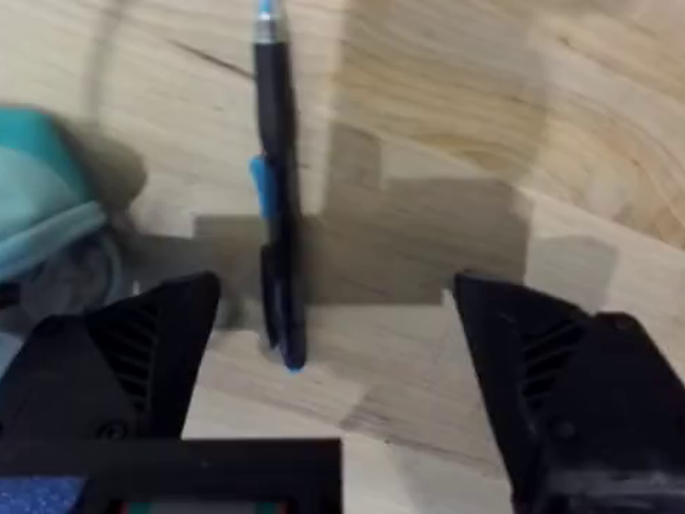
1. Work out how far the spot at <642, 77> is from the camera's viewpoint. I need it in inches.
It's roughly 6.7 inches from the lens.
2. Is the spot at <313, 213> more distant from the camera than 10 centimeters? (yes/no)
Yes.
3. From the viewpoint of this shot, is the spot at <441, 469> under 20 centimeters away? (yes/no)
No.
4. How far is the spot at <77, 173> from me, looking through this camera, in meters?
The spot at <77, 173> sits about 0.173 meters away.
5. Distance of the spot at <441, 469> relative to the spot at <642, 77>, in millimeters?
The distance is about 191 millimeters.
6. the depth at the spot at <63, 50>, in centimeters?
Estimated at 16.8 centimeters.
